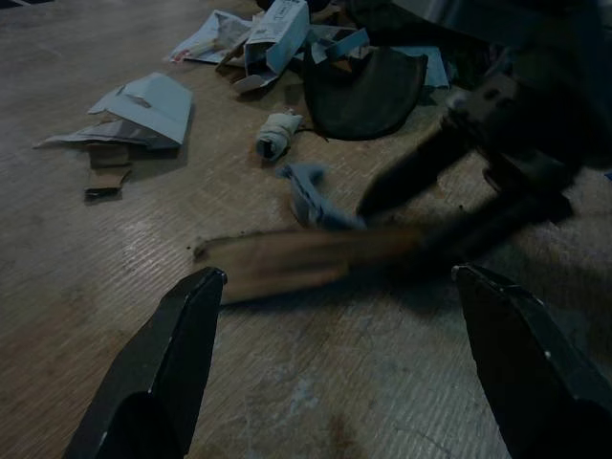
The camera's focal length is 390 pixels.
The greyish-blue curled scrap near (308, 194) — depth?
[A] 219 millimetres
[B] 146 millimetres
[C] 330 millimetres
A
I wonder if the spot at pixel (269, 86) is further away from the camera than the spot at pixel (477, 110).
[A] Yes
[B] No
A
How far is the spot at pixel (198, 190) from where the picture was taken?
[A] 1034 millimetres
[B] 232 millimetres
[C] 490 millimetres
B
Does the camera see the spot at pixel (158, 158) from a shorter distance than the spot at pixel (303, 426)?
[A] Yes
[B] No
B
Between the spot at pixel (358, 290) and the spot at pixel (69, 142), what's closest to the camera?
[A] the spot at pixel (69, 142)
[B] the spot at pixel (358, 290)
B
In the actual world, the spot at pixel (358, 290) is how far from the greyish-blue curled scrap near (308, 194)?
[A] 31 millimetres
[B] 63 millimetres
B
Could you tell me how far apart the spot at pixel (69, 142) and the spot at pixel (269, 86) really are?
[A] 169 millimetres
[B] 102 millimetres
A
